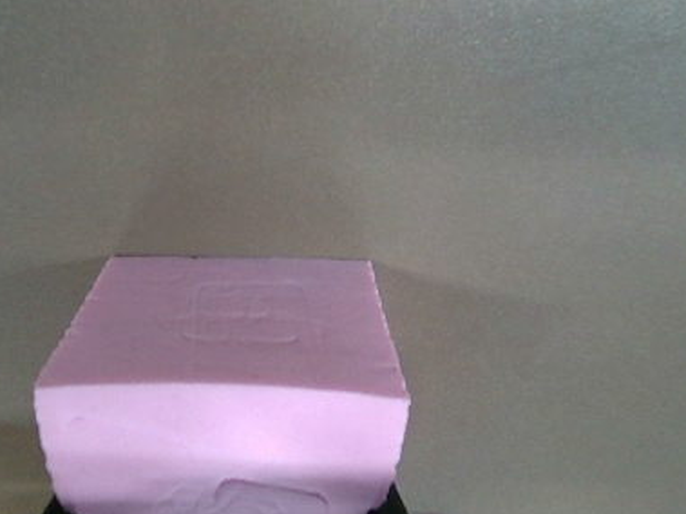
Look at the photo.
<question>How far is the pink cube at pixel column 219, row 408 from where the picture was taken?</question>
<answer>0.117 m</answer>
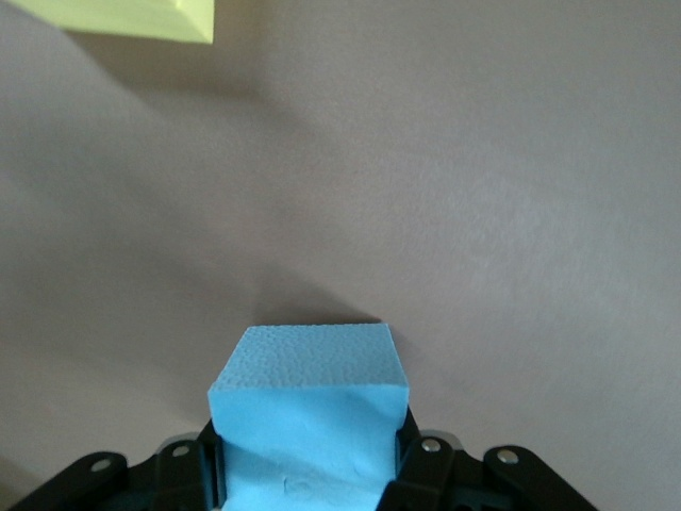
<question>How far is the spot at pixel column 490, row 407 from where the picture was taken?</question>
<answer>0.190 m</answer>
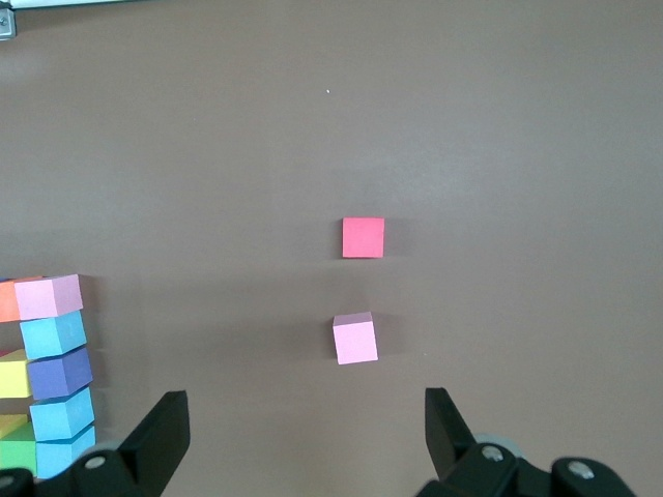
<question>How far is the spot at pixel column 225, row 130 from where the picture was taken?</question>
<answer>0.647 m</answer>
